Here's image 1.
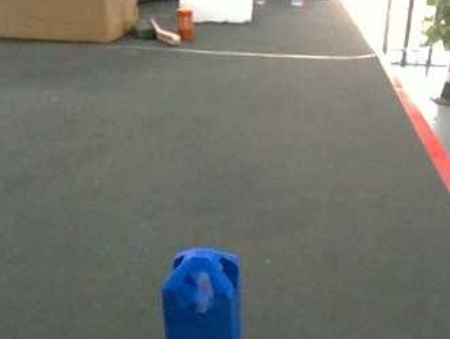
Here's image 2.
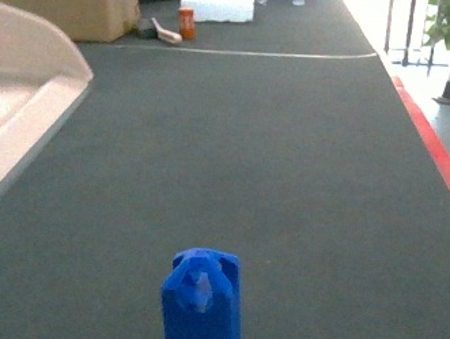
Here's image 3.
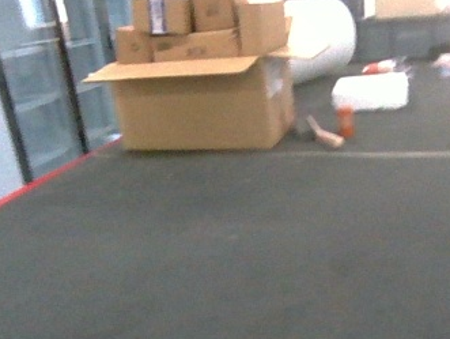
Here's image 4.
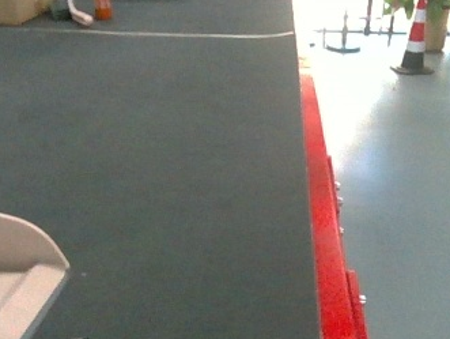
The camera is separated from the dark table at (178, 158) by 766 mm.
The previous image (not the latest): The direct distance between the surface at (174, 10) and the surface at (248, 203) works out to 611 mm.
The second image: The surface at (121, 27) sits 1649 mm from the camera.
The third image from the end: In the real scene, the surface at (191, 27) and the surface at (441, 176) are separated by 1077 mm, point to point.
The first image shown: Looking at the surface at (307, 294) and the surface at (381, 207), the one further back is the surface at (381, 207).
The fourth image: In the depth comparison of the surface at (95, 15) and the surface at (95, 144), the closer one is the surface at (95, 144).
